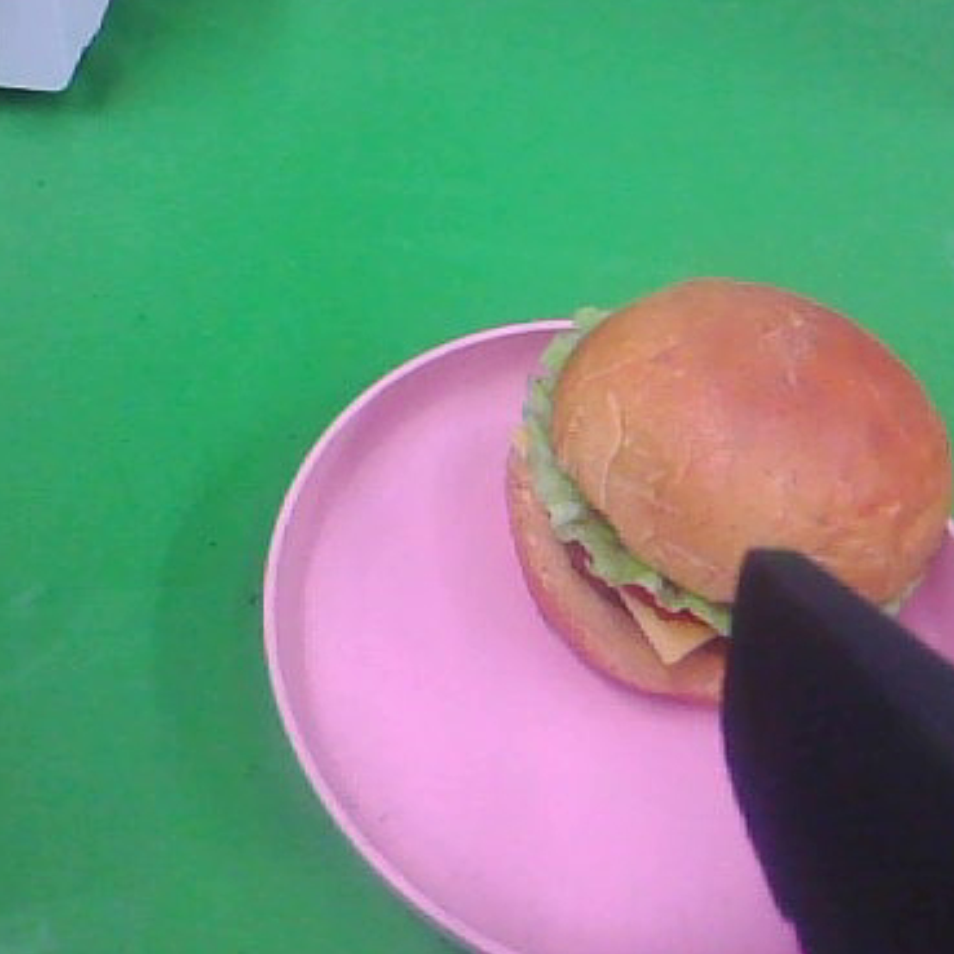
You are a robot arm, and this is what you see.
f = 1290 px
* **the pink plate located at (389, 727) ahead of fingertips along the tool axis:** 0.19 metres
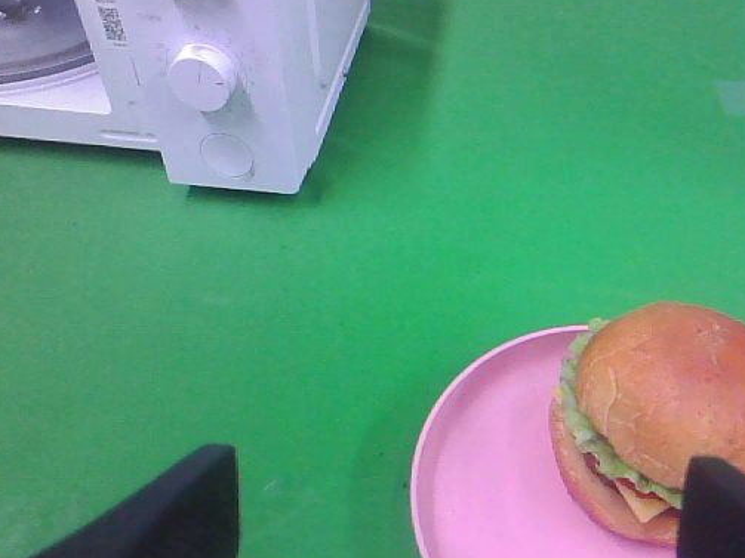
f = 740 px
* **the plate located at (499, 545) ahead of fingertips along the tool axis:** 0.20 metres
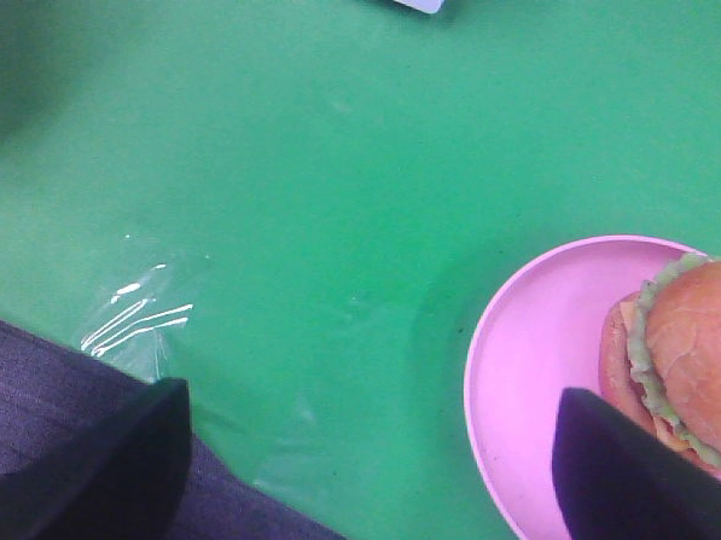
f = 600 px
* **the round pink plate located at (536, 363) ahead of fingertips along the tool axis:** 0.22 metres
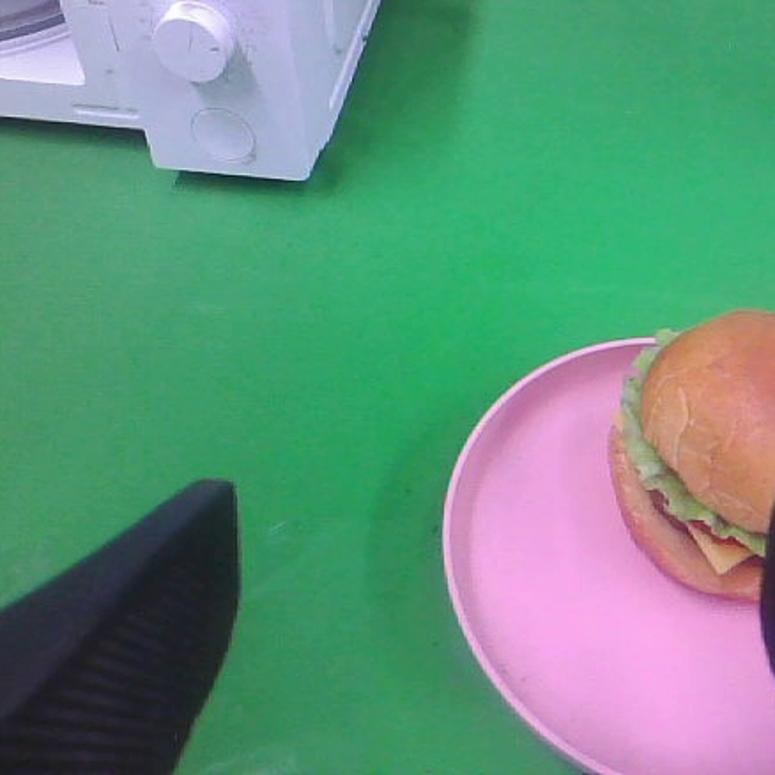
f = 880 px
* **the plate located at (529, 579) ahead of fingertips along the tool axis:** 0.21 metres
